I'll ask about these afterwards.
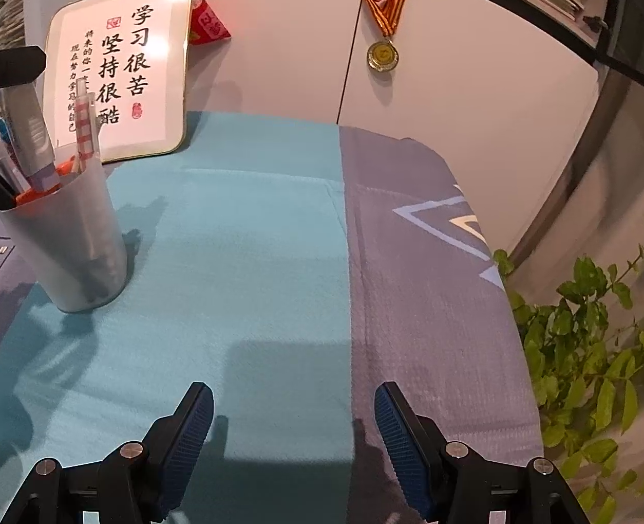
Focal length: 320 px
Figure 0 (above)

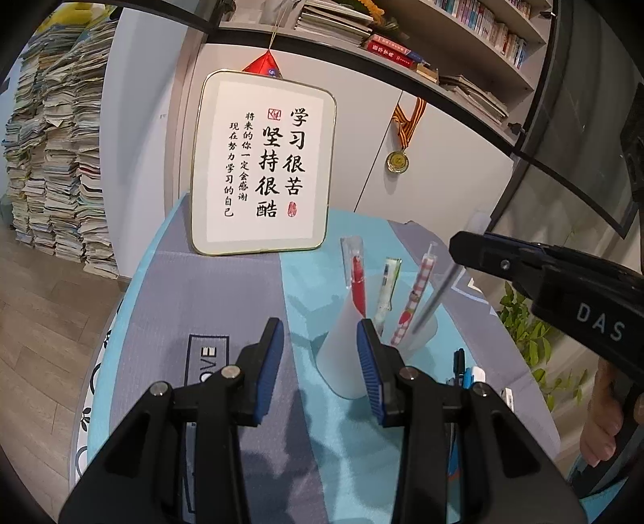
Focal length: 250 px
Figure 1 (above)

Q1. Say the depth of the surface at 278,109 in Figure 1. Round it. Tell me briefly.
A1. Somewhere near 11 in.

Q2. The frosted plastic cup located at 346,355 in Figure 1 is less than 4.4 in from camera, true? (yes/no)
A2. no

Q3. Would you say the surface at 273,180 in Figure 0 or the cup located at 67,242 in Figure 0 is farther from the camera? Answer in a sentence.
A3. That would be the surface at 273,180 in Figure 0.

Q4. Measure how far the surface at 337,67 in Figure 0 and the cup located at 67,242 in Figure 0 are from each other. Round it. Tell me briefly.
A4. Just about 22 in.

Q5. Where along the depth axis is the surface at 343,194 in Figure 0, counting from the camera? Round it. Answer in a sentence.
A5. I'd estimate 12 in.

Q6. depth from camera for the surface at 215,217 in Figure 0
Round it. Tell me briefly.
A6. 10 in from the camera.

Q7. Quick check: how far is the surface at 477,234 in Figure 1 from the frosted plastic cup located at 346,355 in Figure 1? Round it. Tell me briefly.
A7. Roughly 5 in.

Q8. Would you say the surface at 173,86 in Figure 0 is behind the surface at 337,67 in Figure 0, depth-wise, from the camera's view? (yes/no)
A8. no

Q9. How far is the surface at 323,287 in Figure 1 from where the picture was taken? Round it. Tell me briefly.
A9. Approximately 12 in.

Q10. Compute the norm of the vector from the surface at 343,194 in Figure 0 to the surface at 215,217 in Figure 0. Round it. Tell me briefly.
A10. 5 in

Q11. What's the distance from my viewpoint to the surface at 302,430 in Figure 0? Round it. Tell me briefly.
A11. Around 6 in.

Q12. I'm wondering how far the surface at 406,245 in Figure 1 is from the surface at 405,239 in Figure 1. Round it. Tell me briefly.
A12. Estimated: 1 in.

